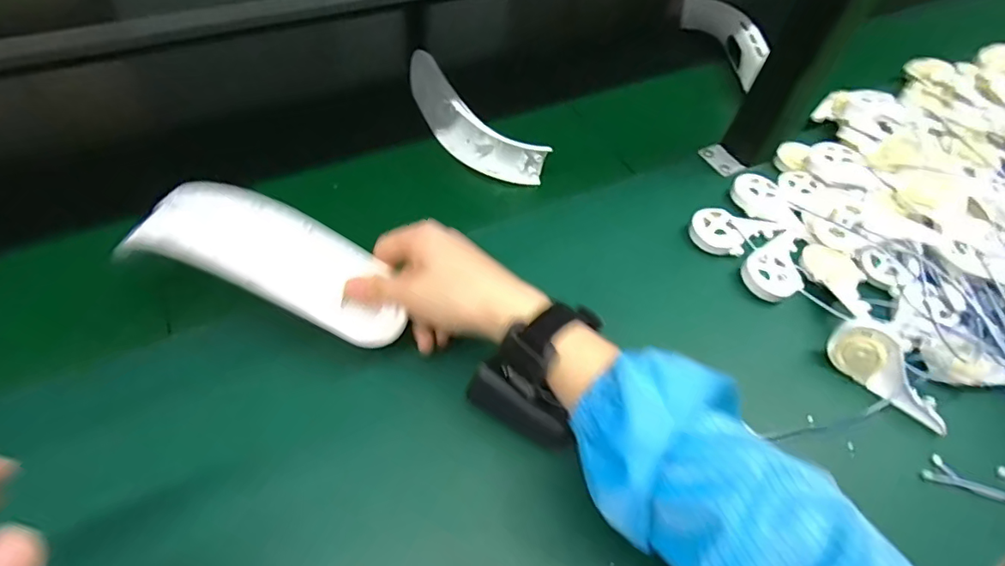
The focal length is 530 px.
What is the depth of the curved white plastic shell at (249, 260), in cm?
35.8
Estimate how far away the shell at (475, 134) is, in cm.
53.3
